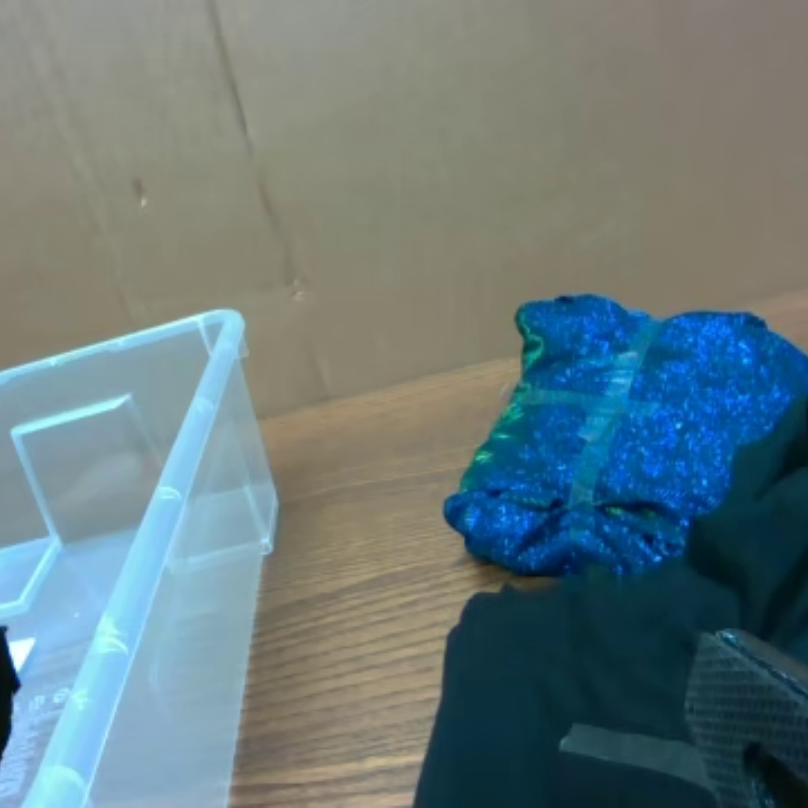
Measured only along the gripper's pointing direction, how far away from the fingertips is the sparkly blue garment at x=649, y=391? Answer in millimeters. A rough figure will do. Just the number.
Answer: 302
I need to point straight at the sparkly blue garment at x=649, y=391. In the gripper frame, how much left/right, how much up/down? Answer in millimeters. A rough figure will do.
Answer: right by 166 / down by 93
